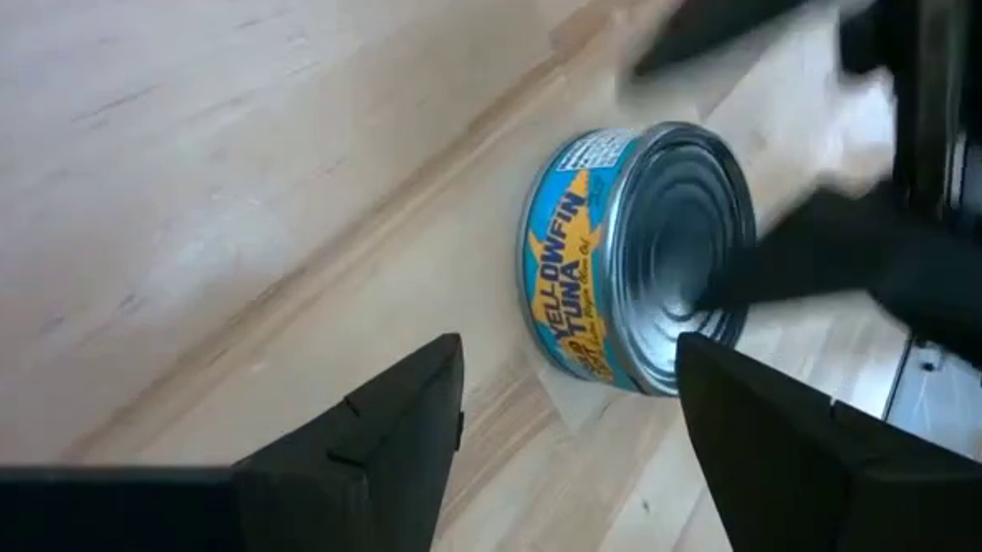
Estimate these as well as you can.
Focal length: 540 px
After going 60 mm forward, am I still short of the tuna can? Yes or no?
no
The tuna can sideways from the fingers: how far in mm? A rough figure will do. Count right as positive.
+18
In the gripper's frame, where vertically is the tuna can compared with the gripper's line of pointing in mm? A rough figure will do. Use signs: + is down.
-19
